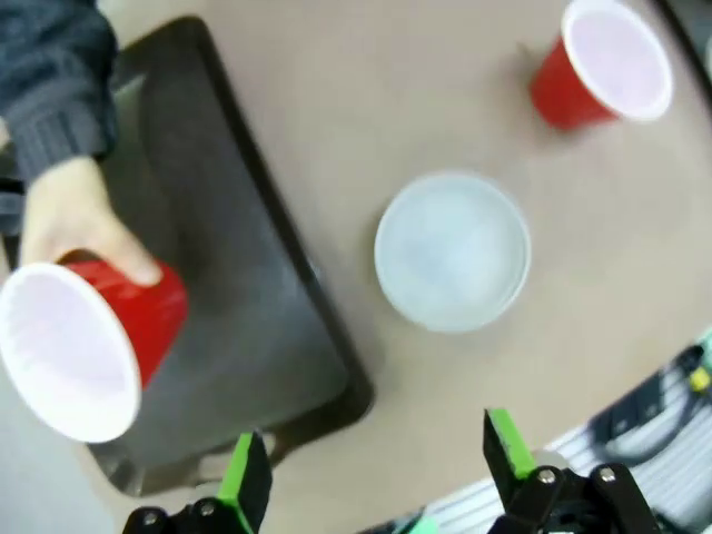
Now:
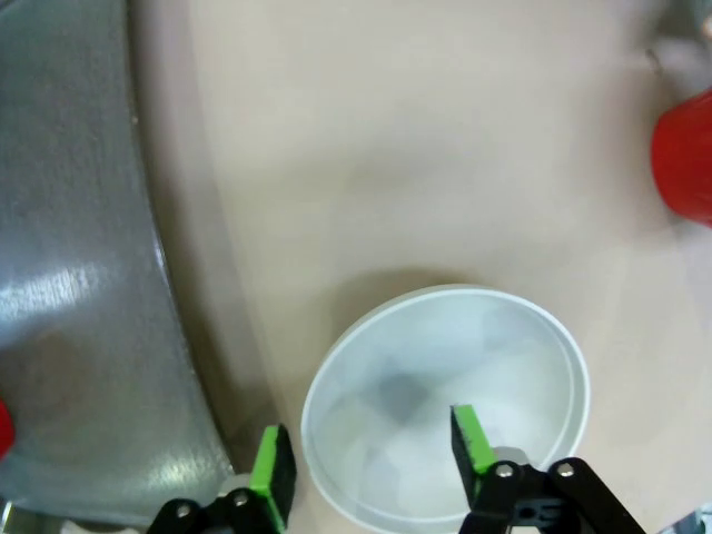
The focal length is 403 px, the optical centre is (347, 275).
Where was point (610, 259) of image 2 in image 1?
[521, 166]
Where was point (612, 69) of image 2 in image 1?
[490, 61]
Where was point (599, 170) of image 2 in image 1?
[496, 119]
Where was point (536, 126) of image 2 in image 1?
[451, 105]
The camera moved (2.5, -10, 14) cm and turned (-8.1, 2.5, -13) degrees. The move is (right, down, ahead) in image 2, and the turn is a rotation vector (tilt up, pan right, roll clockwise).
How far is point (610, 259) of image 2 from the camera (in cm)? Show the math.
Same point in image 1: (521, 166)
Lens distortion: too large to triangulate
Estimated depth ≈ 18.8 cm
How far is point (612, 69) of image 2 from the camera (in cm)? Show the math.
Same point in image 1: (490, 61)
Lens distortion: too large to triangulate
Estimated depth ≈ 16.3 cm
